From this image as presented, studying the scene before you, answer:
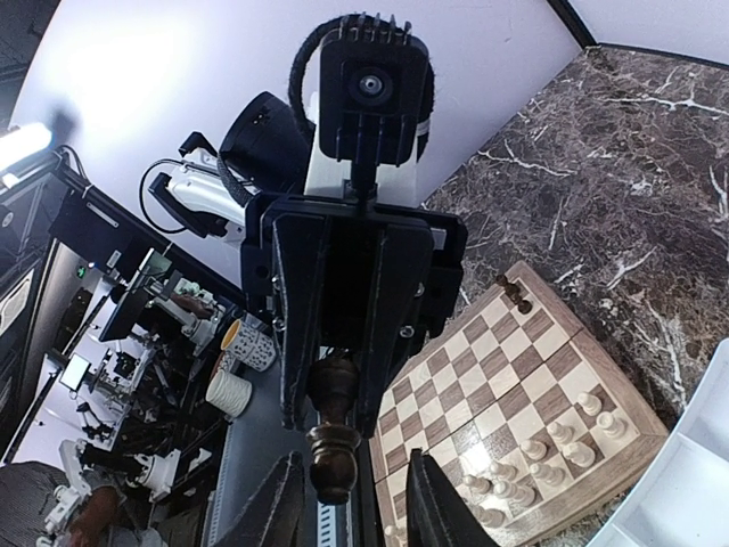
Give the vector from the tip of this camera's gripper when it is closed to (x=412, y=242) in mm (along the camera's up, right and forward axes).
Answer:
(64, 22, 52)

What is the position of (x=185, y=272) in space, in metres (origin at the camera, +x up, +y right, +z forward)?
(0.004, -0.422, 0.912)

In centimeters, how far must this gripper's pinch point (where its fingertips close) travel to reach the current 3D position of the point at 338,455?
0.8

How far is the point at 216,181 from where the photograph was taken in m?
0.372

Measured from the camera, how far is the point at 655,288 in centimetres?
30.0

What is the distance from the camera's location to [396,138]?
0.439 feet

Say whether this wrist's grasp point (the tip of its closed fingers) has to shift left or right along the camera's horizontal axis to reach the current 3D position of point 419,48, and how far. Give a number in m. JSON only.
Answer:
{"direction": "right", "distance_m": 0.020}

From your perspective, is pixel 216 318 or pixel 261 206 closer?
pixel 261 206

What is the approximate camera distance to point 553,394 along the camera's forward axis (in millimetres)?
312

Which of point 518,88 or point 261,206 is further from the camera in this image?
point 518,88

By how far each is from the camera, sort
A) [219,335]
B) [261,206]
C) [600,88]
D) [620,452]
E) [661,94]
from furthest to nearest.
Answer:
1. [219,335]
2. [600,88]
3. [661,94]
4. [620,452]
5. [261,206]

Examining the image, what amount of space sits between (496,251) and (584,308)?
0.187m

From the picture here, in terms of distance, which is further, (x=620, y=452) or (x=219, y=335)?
(x=219, y=335)

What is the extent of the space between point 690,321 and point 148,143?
36.95 inches

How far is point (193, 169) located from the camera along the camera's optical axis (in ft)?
1.286

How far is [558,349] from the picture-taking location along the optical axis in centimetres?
33.4

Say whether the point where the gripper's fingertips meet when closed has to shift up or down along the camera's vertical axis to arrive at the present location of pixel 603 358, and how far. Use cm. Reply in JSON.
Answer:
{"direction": "down", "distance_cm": 2.2}

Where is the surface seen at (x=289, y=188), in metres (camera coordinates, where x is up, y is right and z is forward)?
(0.052, -0.039, 0.230)

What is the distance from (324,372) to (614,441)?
0.268 meters

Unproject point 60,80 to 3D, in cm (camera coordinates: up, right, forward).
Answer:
(43.5, -65.8, 62.8)

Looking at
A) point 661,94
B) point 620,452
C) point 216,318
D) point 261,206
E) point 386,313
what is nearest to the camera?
point 386,313

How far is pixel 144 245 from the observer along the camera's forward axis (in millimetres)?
871

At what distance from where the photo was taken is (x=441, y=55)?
68.4 centimetres

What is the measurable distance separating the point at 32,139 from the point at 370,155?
84.7 centimetres

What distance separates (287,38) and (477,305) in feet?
1.951

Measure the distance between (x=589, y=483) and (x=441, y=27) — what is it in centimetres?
77.6

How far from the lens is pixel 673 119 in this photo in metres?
0.364
